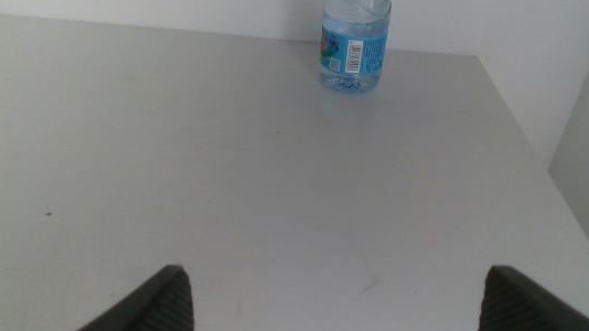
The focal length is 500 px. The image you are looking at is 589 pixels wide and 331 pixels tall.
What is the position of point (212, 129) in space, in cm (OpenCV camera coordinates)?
(-7.4, -3.2, 45.2)

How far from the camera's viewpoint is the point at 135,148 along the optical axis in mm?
419

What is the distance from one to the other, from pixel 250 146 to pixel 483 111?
0.827 feet

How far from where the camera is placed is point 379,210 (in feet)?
1.23

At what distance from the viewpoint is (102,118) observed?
1.486 feet

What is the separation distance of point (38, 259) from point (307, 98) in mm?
291

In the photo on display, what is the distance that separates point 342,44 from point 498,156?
0.18 m

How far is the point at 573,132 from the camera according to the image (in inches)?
26.31

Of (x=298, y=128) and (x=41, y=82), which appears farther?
(x=41, y=82)

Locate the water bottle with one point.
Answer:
[354, 28]

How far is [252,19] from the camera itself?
62.2 cm

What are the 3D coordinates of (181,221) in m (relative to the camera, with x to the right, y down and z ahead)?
(-0.079, 0.039, 0.353)

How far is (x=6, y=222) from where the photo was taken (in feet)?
1.12

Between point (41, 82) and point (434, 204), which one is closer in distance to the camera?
point (434, 204)

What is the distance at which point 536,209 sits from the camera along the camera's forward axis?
1.274 feet

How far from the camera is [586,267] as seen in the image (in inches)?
13.29

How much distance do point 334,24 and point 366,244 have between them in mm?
236

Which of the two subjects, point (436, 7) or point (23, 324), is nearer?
point (23, 324)
